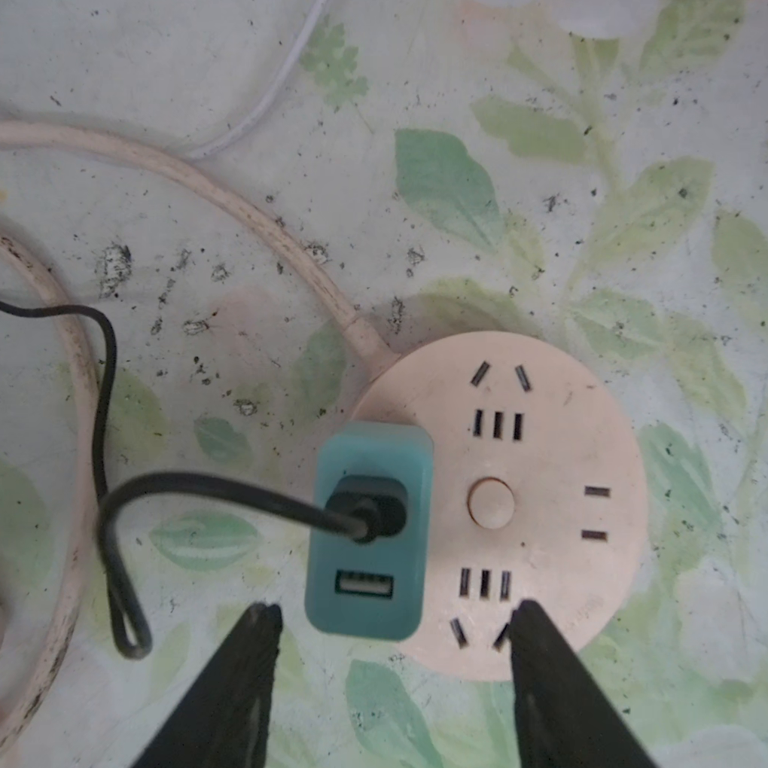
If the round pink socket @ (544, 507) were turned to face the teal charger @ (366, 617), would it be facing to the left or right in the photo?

left

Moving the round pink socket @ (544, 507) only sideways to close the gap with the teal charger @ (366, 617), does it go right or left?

left

